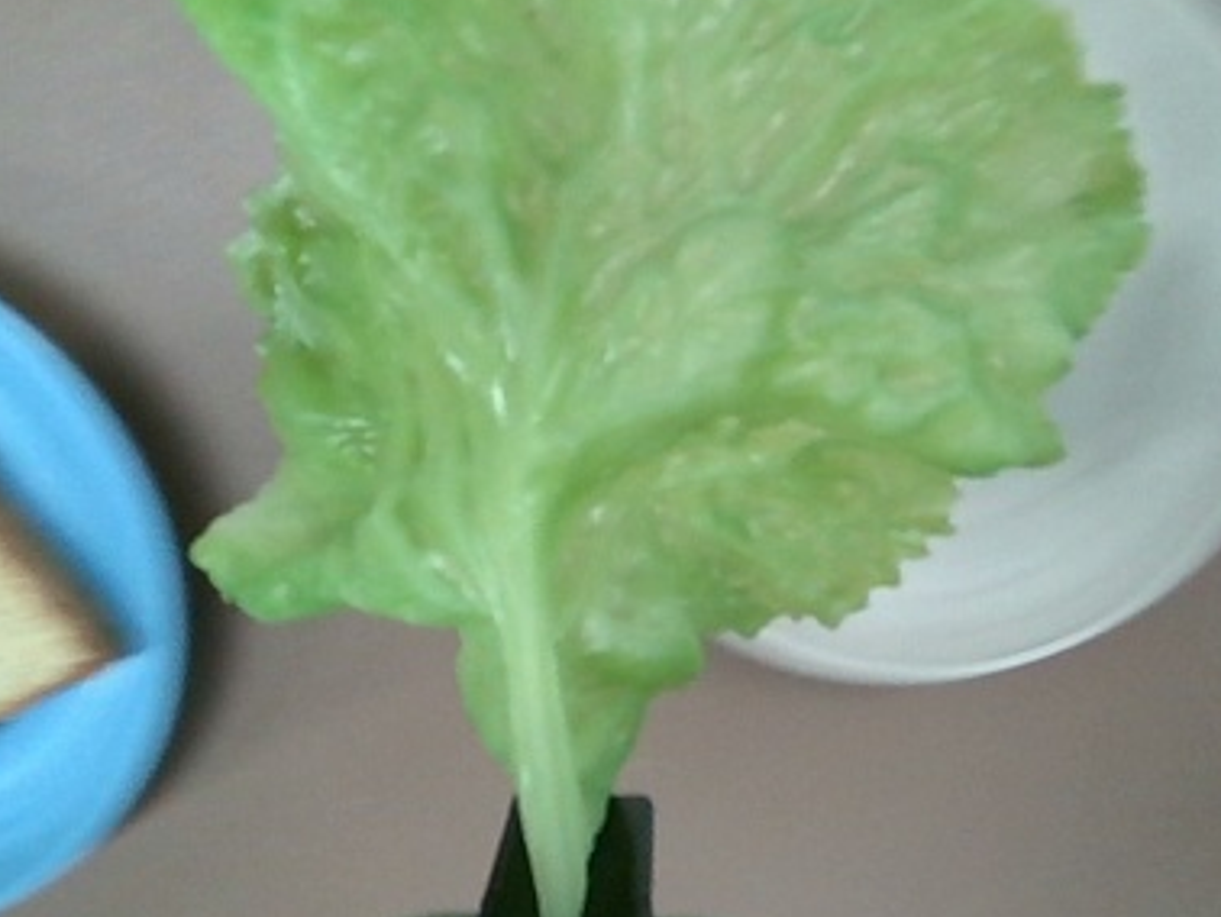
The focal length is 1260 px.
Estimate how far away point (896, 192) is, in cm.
13.8
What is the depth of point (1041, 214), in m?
0.140
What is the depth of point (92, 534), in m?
0.337
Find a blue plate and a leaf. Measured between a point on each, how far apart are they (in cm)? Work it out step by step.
Blue plate: pixel (82, 753), depth ≈ 34.3 cm
Leaf: pixel (663, 285), depth ≈ 13.7 cm
Offset in the image plane ≈ 19.4 cm
Depth offset = 34.3 - 13.7 = 20.6 cm
Total distance = √(offset in the image plane² + depth offset²) = √(19.4² + 20.6²) = 28.3 cm
